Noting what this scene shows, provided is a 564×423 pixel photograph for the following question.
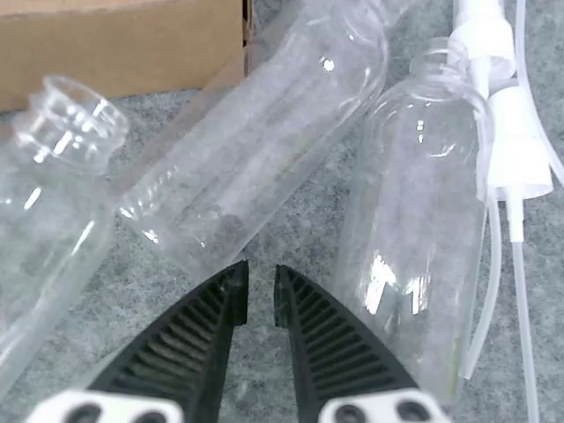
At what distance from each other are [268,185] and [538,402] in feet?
0.405

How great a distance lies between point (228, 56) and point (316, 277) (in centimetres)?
8.2

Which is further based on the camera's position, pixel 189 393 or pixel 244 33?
pixel 244 33

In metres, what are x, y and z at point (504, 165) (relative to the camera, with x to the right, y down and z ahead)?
(0.082, -0.016, 0.146)

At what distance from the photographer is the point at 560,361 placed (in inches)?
5.61

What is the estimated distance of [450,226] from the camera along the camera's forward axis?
0.144 m

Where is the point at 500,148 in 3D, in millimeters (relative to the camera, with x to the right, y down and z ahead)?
(81, -22, 148)

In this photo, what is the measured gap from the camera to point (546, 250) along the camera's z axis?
148 mm

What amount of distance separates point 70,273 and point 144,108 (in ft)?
0.211

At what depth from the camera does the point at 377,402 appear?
75 millimetres

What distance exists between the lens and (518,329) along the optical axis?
0.473 ft

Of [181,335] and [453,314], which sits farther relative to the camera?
[453,314]

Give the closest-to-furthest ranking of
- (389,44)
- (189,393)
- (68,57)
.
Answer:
(189,393)
(68,57)
(389,44)

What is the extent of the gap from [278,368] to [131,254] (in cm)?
6.5

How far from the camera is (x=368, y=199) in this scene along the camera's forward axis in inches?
5.68

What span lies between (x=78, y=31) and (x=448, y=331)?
148 mm

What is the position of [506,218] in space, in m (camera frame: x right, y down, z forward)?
(0.086, 0.003, 0.152)

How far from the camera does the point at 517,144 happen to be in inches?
5.77

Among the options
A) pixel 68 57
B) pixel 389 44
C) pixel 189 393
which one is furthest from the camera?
pixel 389 44

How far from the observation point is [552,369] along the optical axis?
5.60 inches

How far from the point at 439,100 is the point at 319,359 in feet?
0.357

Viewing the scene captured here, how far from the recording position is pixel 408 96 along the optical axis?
0.498ft

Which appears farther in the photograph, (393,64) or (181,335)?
(393,64)
